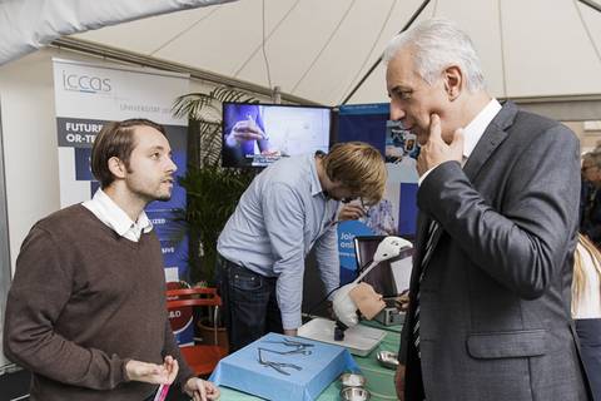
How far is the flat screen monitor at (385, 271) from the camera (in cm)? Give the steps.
Opposite edges: (385, 236), (385, 297)
True size ≈ 28.1 cm
Size in the image = 297 - 236 = 61 px
Focal length ≈ 430 px
Distance = focal length * true size / size in the image = 430 * 28.1 / 61 = 198.1 cm
